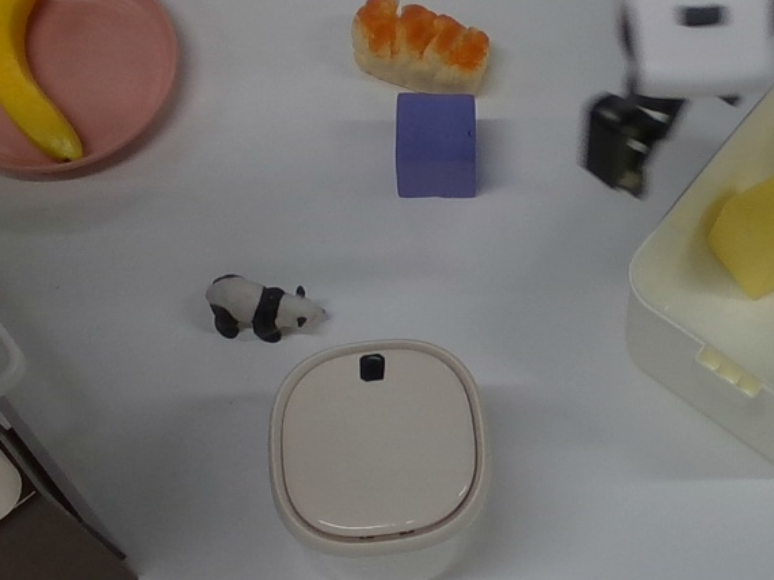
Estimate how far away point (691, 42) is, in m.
0.565
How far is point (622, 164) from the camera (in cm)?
69.8
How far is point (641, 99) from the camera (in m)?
0.675
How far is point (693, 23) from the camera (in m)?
0.566
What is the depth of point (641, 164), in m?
0.716
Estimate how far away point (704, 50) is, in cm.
56.4
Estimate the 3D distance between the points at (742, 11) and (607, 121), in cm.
12.0
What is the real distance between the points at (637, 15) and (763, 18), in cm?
5.9
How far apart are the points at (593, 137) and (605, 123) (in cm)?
1.9
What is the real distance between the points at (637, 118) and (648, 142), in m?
0.016
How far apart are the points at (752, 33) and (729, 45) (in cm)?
1.2
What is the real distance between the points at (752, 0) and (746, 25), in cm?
1.2
